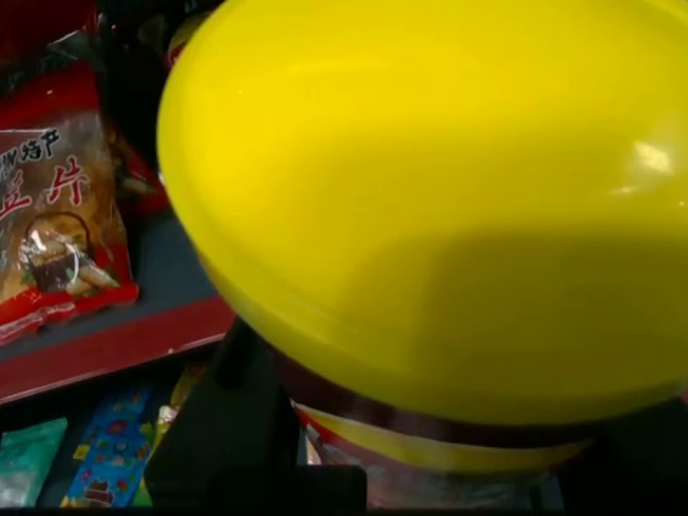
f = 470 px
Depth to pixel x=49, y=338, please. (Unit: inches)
17.5 in
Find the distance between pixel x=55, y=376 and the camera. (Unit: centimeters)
44.2 cm
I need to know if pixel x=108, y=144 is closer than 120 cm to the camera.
yes
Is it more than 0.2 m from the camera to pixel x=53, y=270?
yes
